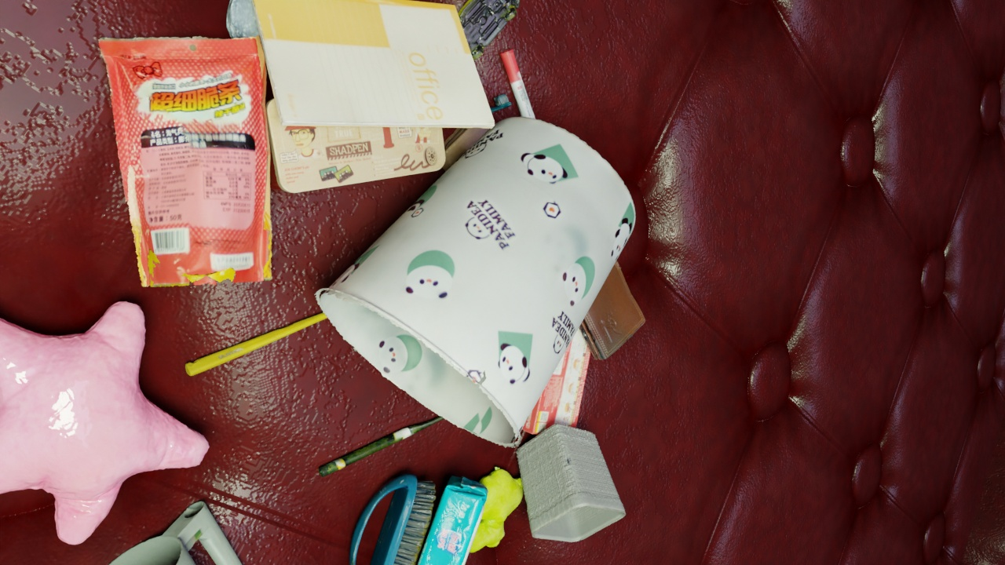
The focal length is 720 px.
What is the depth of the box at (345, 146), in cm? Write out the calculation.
Edges: (270, 135), (443, 166)
Actual span: about 17.0 cm
Span in the image = sqrt((443 - 270)^2 + (166 - 135)^2) = 176 px
Distance from the camera = focal length * actual span / span in the image = 720 * 17.0 / 176 = 69.5 cm
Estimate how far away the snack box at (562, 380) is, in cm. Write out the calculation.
Edges: (583, 335), (530, 434)
Actual span: about 14.5 cm
Span in the image = sqrt((583 - 530)^2 + (434 - 335)^2) = 112 px
Distance from the camera = focal length * actual span / span in the image = 720 * 14.5 / 112 = 93.2 cm
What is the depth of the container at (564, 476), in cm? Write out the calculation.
Edges: (544, 430), (587, 538)
Actual span: about 14.3 cm
Span in the image = sqrt((587 - 544)^2 + (538 - 430)^2) = 116 px
Distance from the camera = focal length * actual span / span in the image = 720 * 14.3 / 116 = 88.8 cm
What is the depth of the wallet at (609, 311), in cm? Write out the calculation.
Edges: (618, 263), (598, 359)
Actual span: about 12.8 cm
Span in the image = sqrt((618 - 598)^2 + (359 - 263)^2) = 98 px
Distance from the camera = focal length * actual span / span in the image = 720 * 12.8 / 98 = 94.0 cm
